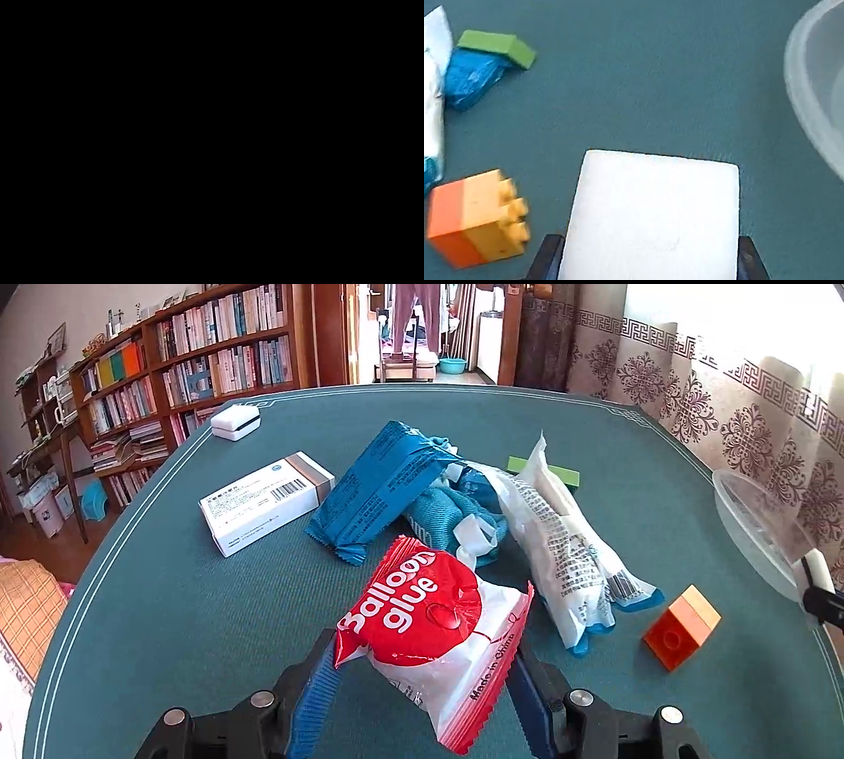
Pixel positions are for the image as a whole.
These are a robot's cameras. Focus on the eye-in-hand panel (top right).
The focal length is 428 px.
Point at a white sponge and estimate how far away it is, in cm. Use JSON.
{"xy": [651, 247], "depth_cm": 10.3}
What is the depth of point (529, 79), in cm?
30.4
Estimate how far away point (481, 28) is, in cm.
38.0
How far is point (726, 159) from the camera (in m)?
0.222
